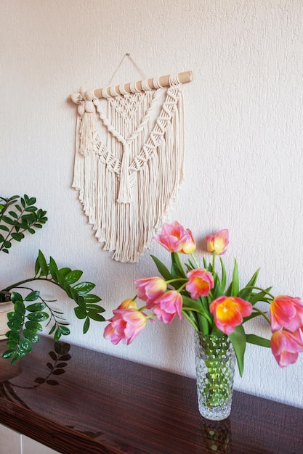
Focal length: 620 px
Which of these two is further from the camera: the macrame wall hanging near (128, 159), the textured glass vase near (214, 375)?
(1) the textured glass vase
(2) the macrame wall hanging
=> (2)
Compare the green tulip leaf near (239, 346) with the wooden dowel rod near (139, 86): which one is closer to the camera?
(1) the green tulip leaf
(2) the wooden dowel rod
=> (1)
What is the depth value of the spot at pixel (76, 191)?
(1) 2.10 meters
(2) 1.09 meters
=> (1)
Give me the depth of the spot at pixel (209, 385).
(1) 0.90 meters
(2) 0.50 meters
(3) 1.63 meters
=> (3)
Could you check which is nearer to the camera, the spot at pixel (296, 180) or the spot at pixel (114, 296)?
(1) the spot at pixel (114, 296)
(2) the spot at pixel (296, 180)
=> (2)
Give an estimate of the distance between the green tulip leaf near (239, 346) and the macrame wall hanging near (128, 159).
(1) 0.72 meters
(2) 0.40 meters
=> (1)
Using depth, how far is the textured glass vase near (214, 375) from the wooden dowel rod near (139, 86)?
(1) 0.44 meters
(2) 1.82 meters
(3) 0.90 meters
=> (3)
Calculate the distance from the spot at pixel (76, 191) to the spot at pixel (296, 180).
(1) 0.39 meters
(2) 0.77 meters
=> (2)
